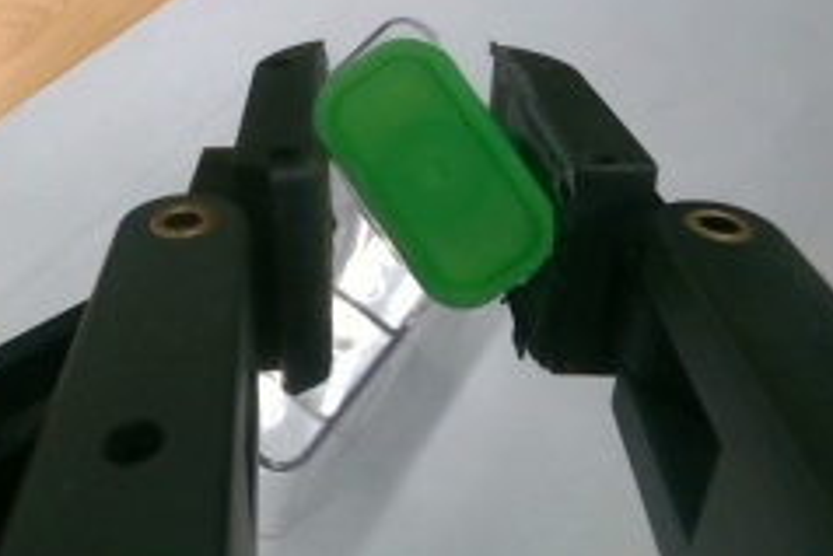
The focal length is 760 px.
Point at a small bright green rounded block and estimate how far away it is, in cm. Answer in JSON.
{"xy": [421, 152], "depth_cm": 8.7}
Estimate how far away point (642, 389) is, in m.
0.08
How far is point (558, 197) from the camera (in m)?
0.09
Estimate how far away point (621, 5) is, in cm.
40.0
